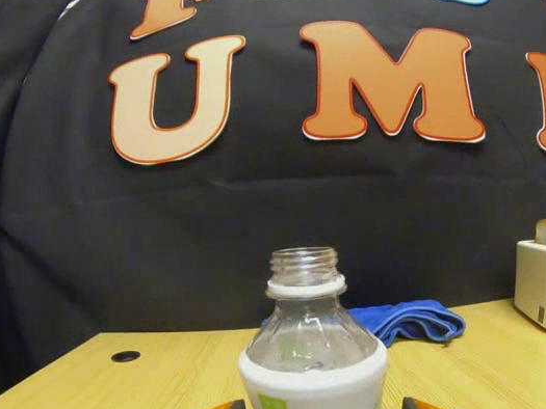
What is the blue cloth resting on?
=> The blue cloth is resting on the pale wooden table.
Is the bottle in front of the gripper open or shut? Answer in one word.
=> Open
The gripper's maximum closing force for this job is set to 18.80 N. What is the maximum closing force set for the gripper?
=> The maximum closing force is set to 18.80 N.
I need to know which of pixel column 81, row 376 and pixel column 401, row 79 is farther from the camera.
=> pixel column 401, row 79
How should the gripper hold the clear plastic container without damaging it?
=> Grip it gently around its body and keep it level, since thin plastic can dent if squeezed hard.
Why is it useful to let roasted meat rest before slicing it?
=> Resting lets the juices settle back through the meat, so less runs out when it is cut.
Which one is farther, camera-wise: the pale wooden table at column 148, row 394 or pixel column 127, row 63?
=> pixel column 127, row 63
